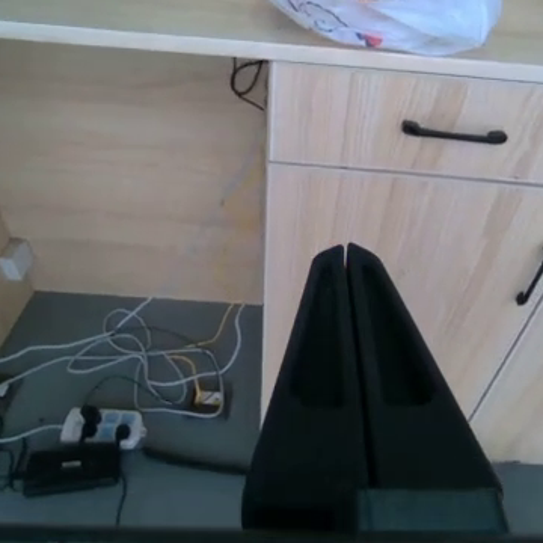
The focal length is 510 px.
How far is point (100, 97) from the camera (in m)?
1.083
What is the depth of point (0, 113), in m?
1.114
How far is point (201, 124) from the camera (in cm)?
112.5
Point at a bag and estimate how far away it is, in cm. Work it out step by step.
Position in the image: (426, 27)
Edge pixels: (305, 27), (490, 27)
Apparent size = 490 - 305 = 185 px
True size: about 18.8 cm
Depth = focal length * true size / apparent size = 510 * 18.8 / 185 = 51.8 cm
